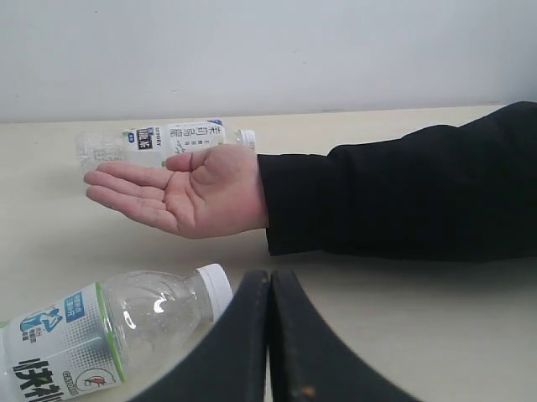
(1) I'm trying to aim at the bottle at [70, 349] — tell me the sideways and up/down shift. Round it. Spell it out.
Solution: Twelve centimetres to the left, ten centimetres down.
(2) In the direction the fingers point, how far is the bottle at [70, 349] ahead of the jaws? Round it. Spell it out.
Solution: Ten centimetres.
